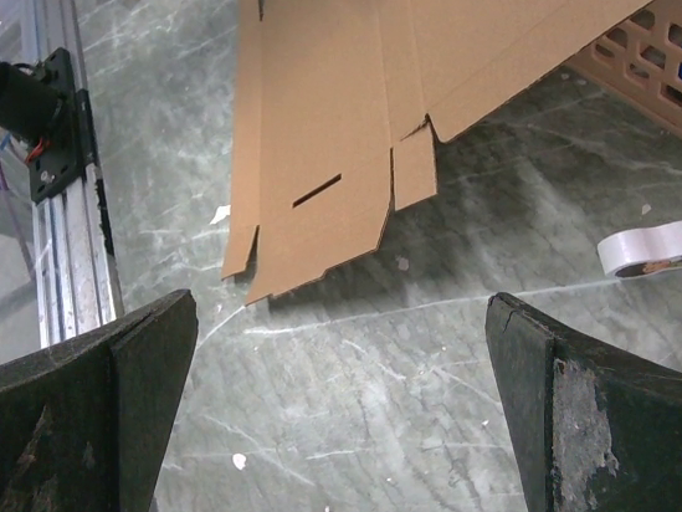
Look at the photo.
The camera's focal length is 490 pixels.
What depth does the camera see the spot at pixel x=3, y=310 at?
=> 0.482 metres
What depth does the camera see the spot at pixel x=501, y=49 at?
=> 0.204 metres
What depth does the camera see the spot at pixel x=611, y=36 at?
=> 0.226 metres
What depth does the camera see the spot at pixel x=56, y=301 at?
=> 0.444 metres
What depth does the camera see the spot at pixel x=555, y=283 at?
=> 0.248 metres
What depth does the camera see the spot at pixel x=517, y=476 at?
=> 0.233 metres
